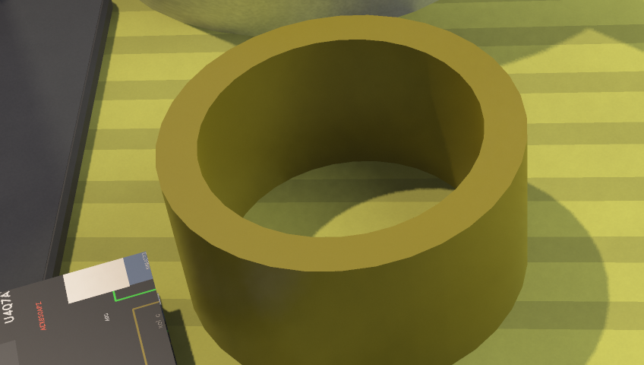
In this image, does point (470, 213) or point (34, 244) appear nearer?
point (470, 213)

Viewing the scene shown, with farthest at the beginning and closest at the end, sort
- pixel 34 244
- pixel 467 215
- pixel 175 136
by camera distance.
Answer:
pixel 34 244
pixel 175 136
pixel 467 215

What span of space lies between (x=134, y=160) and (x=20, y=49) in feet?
0.219

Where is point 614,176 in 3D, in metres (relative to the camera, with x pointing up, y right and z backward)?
(0.002, 0.087, -0.399)

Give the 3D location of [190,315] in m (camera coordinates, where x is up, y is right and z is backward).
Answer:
(-0.037, -0.037, -0.378)

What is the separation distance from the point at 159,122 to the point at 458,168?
10.4cm

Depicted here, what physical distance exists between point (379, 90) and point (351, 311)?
8.6cm

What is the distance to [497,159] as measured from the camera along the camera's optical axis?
0.341 metres

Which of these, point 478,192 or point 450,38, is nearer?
point 478,192

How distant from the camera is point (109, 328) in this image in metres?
0.354

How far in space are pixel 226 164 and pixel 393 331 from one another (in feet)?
0.255

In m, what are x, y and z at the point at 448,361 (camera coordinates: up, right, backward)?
(-0.047, 0.033, -0.354)

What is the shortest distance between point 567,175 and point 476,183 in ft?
0.244

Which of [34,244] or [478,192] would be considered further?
[34,244]

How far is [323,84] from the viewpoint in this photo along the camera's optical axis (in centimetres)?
39.3

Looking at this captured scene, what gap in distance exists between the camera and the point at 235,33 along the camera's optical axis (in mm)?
467

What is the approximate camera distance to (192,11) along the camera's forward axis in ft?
1.533

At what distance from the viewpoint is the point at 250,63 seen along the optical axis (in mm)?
378

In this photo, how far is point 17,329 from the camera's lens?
0.357m

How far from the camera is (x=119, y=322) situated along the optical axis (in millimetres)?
355

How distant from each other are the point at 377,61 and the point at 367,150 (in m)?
0.036

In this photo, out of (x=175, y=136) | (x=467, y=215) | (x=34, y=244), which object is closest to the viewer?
(x=467, y=215)

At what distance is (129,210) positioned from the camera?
0.411 metres
